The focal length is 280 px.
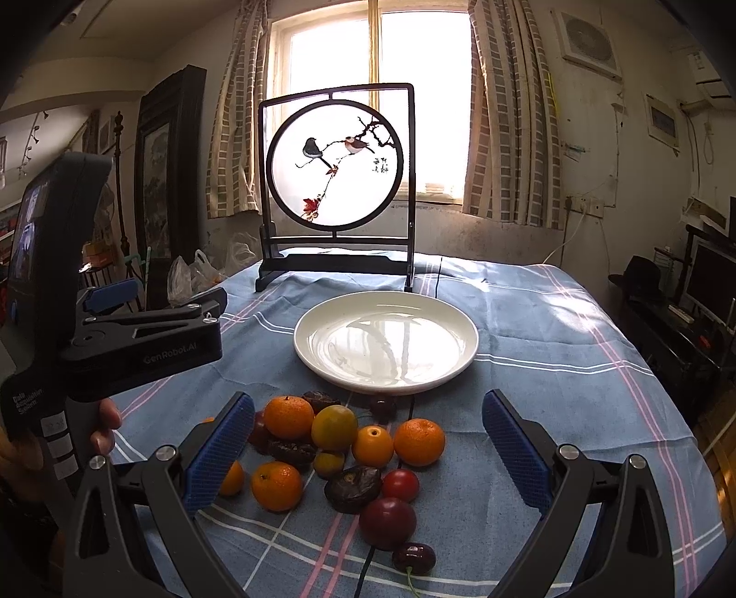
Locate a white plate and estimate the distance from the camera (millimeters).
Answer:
[460,322], 414 millimeters

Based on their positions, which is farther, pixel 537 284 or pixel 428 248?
pixel 428 248

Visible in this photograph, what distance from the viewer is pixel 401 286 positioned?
0.626m

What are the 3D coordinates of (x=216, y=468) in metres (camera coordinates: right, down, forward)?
(-0.051, 0.051, 0.074)

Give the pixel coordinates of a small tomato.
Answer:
(400,484)

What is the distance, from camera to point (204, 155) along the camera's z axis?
1.302 meters

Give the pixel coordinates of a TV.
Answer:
(709, 281)

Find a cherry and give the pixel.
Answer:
[413, 558]

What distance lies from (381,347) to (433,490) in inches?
8.78

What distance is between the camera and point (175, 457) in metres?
0.061

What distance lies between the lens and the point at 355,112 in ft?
1.586

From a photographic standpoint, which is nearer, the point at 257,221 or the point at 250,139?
the point at 250,139

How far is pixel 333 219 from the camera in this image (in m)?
0.594

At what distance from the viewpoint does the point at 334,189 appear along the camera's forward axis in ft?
1.850

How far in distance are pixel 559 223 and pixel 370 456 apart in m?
1.123

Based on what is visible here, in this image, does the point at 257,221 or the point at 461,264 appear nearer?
the point at 461,264

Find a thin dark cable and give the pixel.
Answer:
[365,568]

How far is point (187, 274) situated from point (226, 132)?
2.378 ft

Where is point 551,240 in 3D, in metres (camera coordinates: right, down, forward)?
(0.820, -0.327, 1.059)

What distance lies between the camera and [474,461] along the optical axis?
22.3 cm

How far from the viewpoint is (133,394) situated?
278mm

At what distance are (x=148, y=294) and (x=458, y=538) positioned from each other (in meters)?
2.069

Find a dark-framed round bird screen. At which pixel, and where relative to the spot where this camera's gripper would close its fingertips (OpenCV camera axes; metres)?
(336,184), offset (-0.073, -0.311, 0.430)
